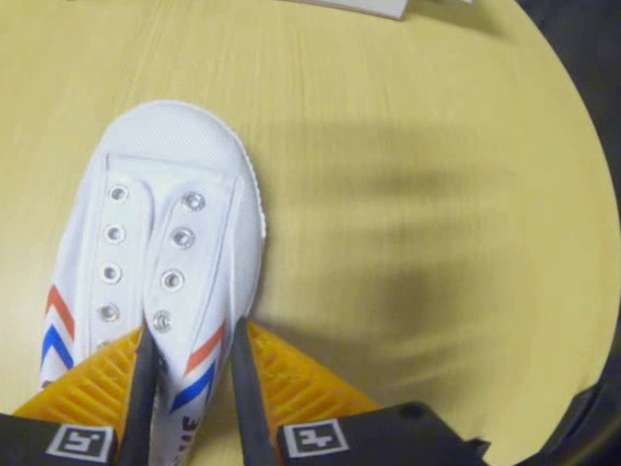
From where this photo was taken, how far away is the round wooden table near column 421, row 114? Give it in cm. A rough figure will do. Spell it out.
twenty-four centimetres
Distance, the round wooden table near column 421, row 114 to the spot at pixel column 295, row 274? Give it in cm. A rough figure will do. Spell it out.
sixteen centimetres
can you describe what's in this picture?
a white canvas shoe with red and blue stripes and no laces sits on a light wooden table, with the gripper's orange and black fingers reaching in from the bottom.
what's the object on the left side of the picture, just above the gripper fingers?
a white canvas shoe
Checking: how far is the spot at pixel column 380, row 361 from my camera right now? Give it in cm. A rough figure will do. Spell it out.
twenty centimetres
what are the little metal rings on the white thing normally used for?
they're eyelets for threading laces through.
